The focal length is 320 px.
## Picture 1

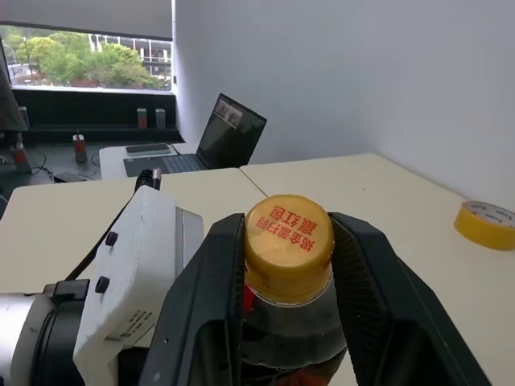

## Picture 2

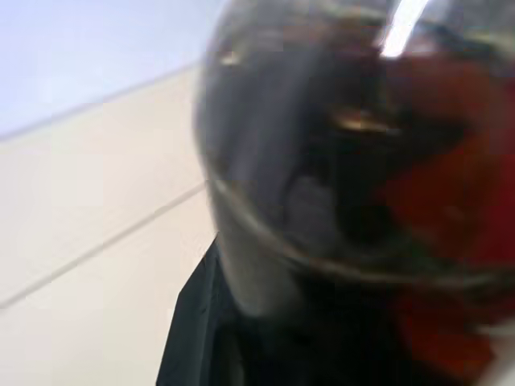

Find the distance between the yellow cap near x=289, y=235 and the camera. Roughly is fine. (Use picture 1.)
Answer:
9 centimeters
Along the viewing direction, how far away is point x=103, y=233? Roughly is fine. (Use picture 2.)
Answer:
27 centimeters
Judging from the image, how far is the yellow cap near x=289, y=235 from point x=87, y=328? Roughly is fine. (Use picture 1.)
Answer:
7 centimeters
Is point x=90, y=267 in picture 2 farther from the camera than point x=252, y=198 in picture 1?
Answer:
nope
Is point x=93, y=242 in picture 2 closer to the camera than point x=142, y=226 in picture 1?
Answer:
nope
